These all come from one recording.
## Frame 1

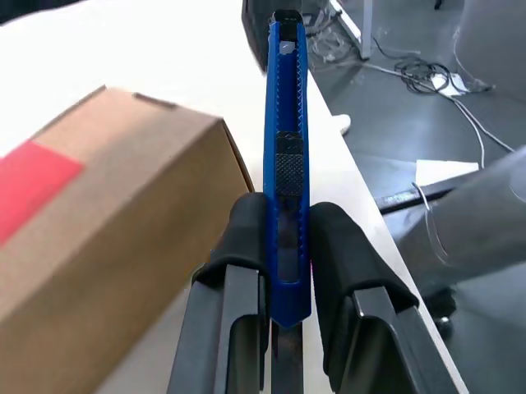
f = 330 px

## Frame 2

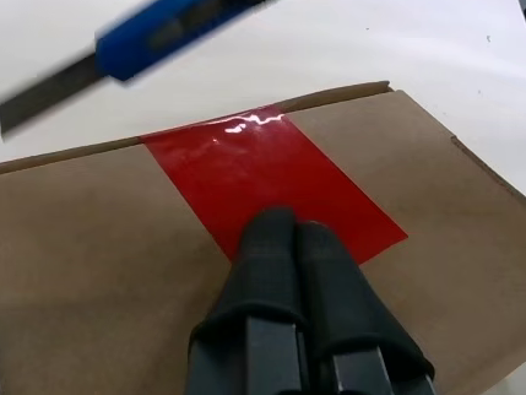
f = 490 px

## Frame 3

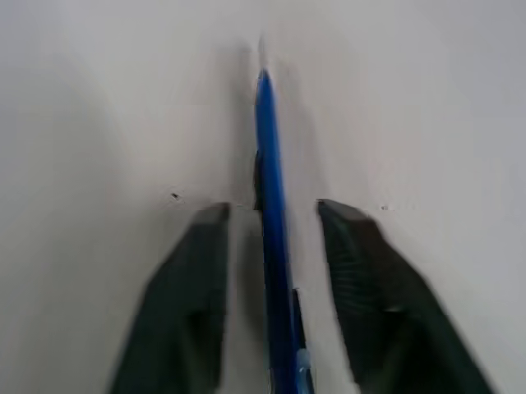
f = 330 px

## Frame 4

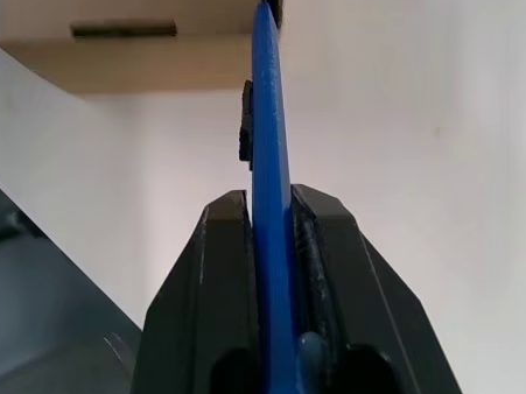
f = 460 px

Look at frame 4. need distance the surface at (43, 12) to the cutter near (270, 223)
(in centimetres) roughly 12.7 cm
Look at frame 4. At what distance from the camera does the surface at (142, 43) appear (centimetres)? roughly 15.2 cm
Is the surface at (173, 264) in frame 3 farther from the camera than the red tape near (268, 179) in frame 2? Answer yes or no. no
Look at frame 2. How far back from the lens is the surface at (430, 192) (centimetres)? roughly 14.2 cm
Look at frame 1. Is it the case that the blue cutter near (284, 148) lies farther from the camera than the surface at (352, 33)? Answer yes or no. no
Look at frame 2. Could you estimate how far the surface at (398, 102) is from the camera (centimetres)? roughly 17.5 cm
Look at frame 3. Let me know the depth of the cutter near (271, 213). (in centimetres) roughly 9.6 cm
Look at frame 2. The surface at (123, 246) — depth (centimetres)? roughly 10.9 cm
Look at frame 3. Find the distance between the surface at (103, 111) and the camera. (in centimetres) roughly 12.6 cm
